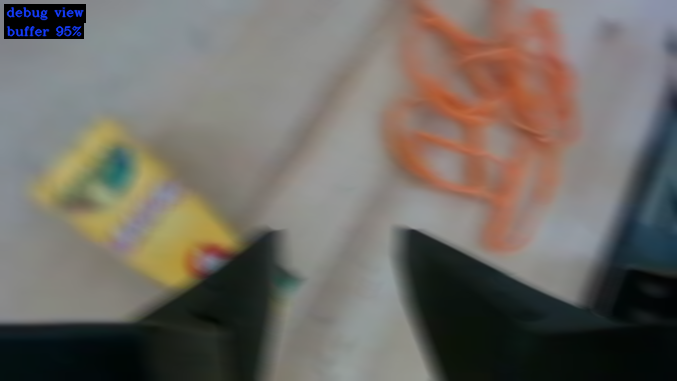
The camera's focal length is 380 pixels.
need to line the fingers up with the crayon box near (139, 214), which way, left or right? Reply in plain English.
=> left
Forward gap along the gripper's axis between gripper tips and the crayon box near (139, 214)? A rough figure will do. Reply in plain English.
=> 17 mm along the approach axis.
